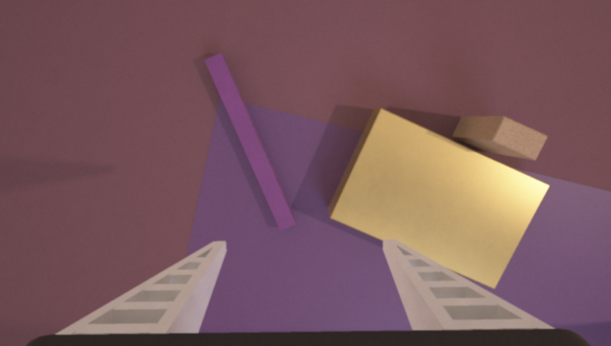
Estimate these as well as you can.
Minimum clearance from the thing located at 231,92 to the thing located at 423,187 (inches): 1.0 in
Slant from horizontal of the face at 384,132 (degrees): 0 degrees
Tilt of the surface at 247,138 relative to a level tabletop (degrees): 0 degrees
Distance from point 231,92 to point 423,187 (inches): 6.0 in
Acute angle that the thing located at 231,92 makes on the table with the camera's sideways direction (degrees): 67 degrees
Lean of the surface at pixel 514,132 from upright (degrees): 90 degrees
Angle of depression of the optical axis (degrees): 82 degrees
